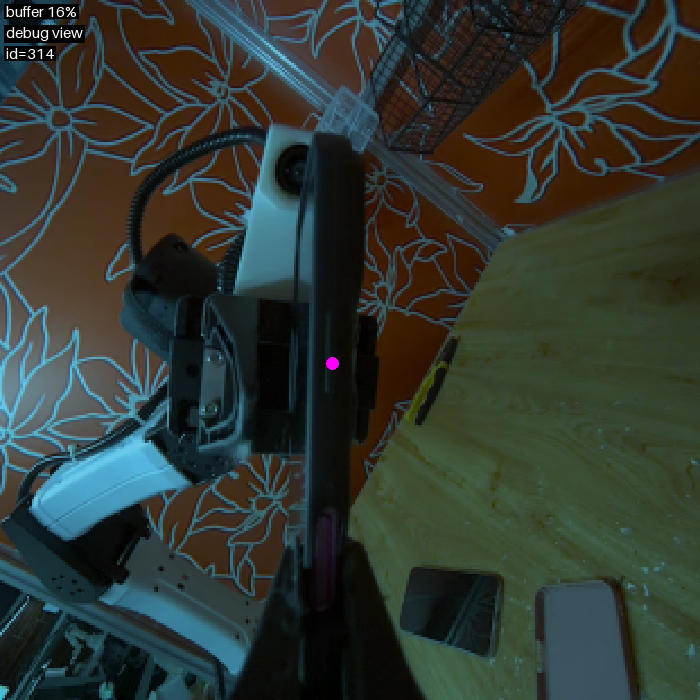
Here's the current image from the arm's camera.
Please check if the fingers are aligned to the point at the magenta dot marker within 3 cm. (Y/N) N.
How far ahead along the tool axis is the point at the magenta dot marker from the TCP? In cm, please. 0.5
